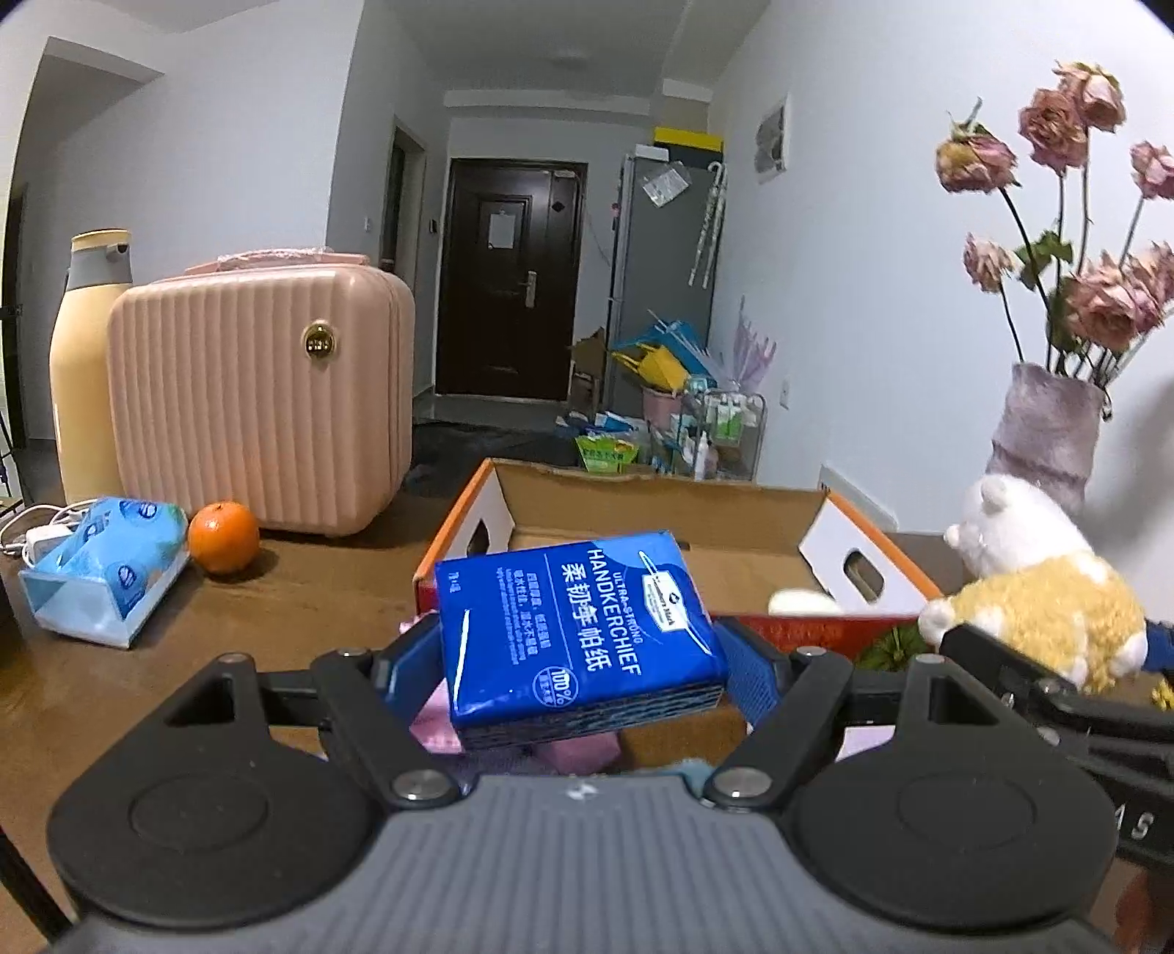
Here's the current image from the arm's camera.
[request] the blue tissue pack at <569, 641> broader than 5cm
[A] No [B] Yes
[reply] B
